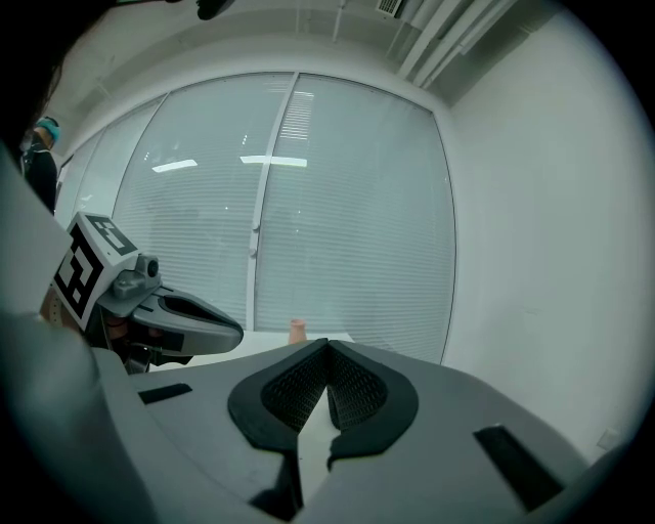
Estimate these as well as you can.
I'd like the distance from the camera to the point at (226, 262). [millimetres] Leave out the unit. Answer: 574
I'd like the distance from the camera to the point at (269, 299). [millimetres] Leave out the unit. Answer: 605
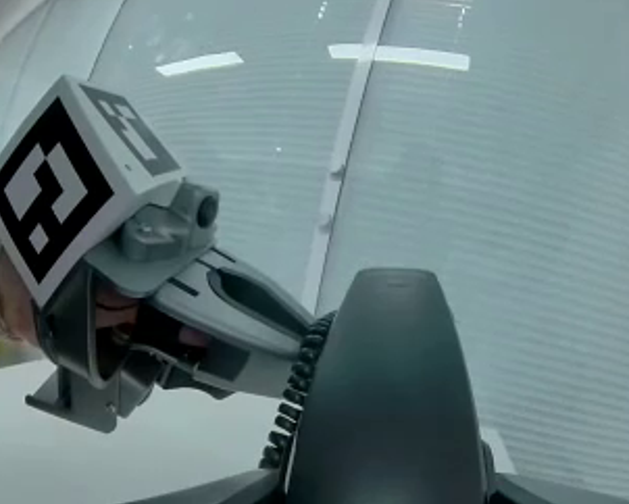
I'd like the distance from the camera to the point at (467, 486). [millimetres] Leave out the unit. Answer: 66
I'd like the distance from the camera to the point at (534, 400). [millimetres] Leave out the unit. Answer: 448
